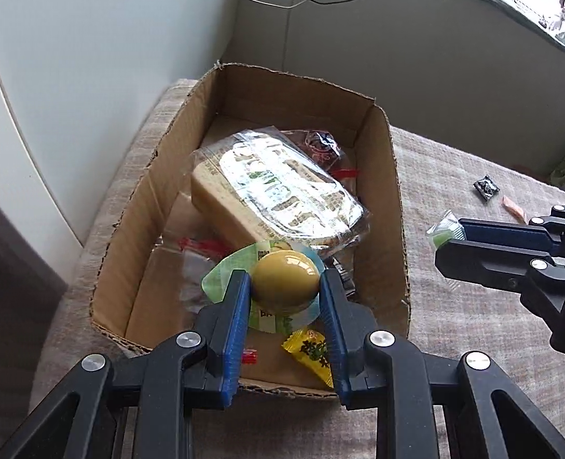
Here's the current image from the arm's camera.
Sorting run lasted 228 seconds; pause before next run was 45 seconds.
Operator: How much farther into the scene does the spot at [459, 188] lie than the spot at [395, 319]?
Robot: 15.8 cm.
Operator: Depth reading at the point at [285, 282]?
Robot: 10.9 cm.
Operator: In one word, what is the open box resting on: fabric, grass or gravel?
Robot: Fabric
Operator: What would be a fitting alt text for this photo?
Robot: Black gripper fingers hold a shiny golden round item over an open cardboard box of packaged goods.
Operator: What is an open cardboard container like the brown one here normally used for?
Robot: It is normally used for storing or carrying items.
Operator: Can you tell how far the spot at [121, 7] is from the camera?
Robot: 18.2 cm.
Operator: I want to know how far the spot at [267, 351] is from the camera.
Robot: 20.0 cm.
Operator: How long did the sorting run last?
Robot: The sorting run lasted 228 seconds.
